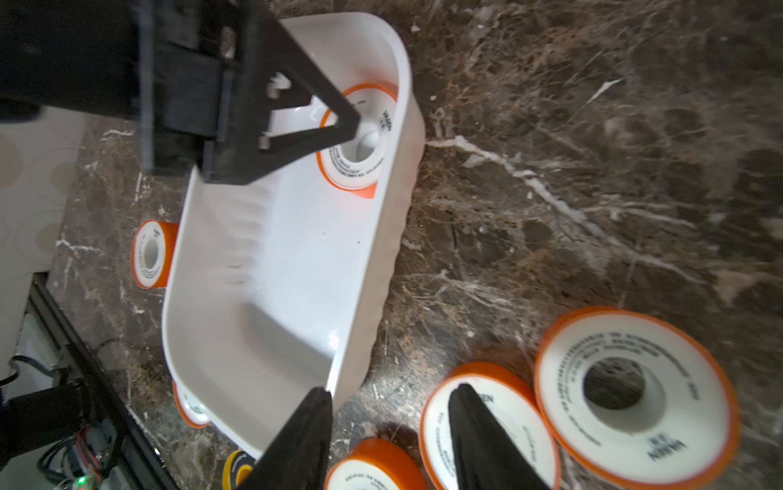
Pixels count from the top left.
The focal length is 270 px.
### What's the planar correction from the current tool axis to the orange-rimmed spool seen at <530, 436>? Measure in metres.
Right by 0.072 metres, then down by 0.059 metres

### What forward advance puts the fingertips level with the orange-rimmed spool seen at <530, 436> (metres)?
0.023 metres

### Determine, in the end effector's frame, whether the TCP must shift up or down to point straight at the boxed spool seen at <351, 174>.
Up

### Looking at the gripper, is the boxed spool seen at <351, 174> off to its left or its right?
Left

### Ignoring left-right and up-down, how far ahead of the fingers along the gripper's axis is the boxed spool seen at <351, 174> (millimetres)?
129 millimetres

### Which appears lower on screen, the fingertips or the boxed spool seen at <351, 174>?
The fingertips

